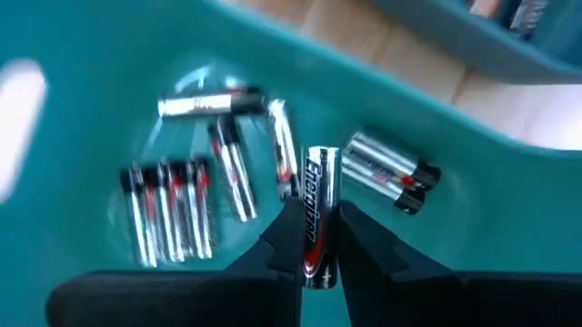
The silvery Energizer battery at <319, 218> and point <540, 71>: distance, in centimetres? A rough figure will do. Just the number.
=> 10
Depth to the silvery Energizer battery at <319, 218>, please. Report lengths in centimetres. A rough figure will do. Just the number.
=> 10
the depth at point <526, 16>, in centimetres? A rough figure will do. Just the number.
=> 14
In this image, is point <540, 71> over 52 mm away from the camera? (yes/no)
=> Yes
